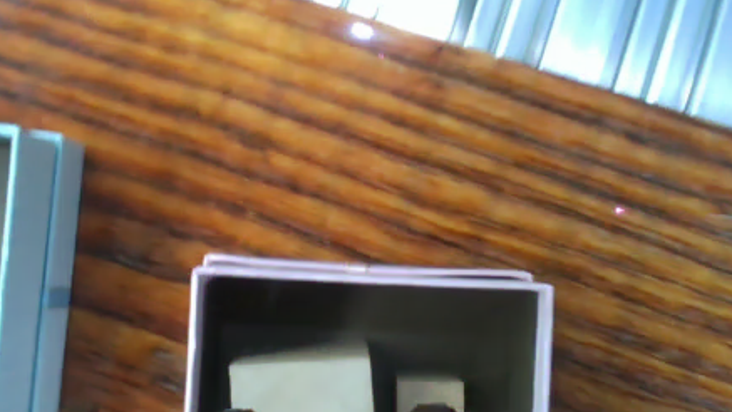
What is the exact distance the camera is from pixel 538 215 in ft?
1.22

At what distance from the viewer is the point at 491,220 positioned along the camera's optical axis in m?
0.37

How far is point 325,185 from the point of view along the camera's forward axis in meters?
0.37

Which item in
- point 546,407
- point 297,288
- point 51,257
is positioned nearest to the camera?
point 546,407

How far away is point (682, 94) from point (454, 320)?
15.9 centimetres

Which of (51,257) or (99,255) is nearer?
(51,257)

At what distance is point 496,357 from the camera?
35.8 centimetres

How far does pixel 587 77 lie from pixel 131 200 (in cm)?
23.2

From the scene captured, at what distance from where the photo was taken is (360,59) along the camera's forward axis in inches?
14.72

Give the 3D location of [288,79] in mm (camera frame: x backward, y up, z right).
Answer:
(-373, 62, -38)

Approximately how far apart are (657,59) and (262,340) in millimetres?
237

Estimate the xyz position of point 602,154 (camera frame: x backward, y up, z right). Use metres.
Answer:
(-0.374, 0.025, 0.115)

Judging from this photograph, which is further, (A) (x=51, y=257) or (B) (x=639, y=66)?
(B) (x=639, y=66)

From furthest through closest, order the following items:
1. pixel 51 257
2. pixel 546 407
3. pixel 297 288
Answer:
pixel 297 288 > pixel 51 257 > pixel 546 407

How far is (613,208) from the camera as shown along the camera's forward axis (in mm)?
372

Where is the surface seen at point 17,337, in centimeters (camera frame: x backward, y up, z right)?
(-30.7, -5.4, -14.2)

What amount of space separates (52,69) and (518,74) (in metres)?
0.23

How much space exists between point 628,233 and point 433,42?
0.438ft

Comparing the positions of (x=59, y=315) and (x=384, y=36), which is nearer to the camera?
(x=59, y=315)

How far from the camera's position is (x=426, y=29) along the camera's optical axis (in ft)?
1.24

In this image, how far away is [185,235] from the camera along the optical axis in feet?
1.21

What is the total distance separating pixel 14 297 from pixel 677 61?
0.32 m

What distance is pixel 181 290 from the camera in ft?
1.20
